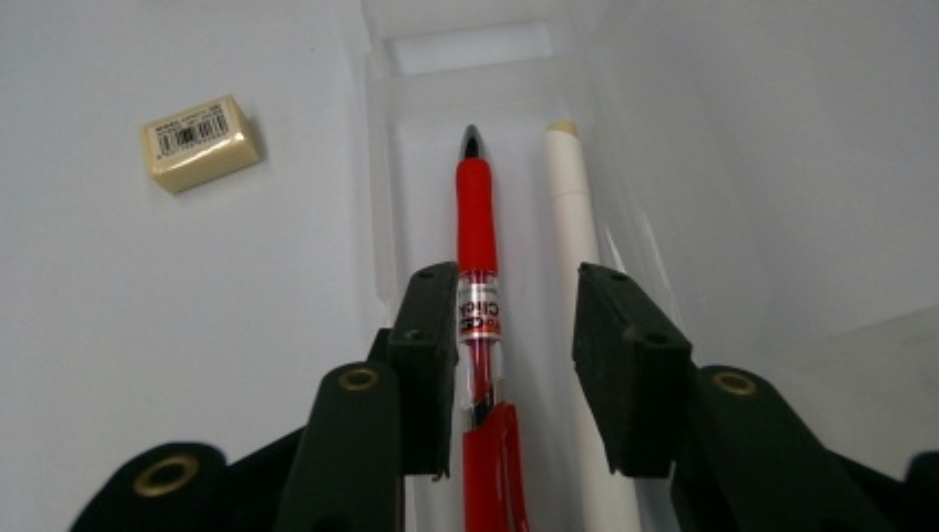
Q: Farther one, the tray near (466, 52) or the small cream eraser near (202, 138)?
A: The tray, by depth.
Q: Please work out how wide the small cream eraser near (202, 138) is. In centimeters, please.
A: Something like 3.4 centimeters.
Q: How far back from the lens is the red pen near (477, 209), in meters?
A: Close to 0.145 meters.
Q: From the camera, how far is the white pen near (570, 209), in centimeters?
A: 14.7 centimeters from the camera.
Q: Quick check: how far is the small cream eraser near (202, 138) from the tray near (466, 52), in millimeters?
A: Somewhere around 100 millimeters.
